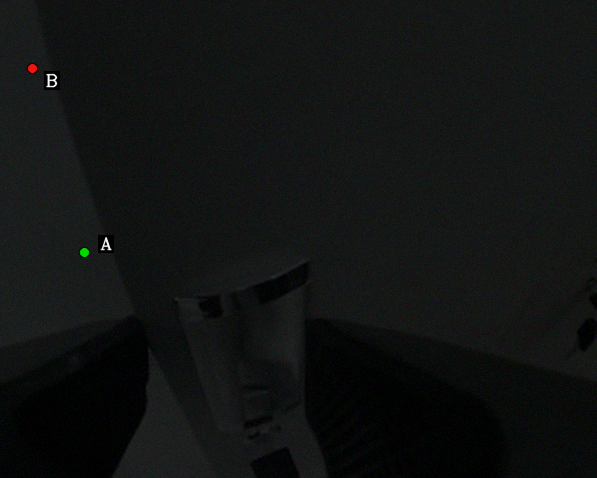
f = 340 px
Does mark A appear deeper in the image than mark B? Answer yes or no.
Yes.
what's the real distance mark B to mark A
I'd say 0.135 metres.
